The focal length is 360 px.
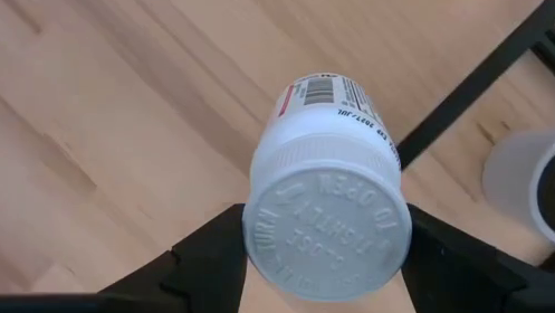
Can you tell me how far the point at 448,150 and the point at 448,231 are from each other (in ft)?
0.970

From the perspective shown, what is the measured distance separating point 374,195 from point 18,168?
1.339 ft

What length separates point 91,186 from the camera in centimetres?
37.4

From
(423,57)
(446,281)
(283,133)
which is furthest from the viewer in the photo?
(423,57)

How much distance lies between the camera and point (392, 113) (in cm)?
20.4

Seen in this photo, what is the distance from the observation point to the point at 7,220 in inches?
15.03

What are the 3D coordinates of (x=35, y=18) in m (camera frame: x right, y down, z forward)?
(-0.236, -0.135, 0.361)

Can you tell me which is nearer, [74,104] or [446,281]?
[446,281]

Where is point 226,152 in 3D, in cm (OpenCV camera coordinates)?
(-5.1, -0.4, 36.3)

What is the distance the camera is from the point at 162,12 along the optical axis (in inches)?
13.91

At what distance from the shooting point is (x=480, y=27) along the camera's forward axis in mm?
195

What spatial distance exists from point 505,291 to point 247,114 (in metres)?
0.313

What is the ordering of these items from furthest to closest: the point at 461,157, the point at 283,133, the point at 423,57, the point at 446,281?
the point at 461,157, the point at 423,57, the point at 283,133, the point at 446,281

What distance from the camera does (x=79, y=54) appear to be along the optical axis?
36.2 cm

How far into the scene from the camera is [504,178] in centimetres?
31.5

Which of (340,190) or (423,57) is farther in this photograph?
(423,57)

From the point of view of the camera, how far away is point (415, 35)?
19.8 cm

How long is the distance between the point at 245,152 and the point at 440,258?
293 millimetres

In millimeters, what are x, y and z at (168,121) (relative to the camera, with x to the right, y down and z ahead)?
(-108, -35, 363)

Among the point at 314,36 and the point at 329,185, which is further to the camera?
the point at 314,36

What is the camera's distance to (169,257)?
0.237ft

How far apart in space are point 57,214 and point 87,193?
39mm

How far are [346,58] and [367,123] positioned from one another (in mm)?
110
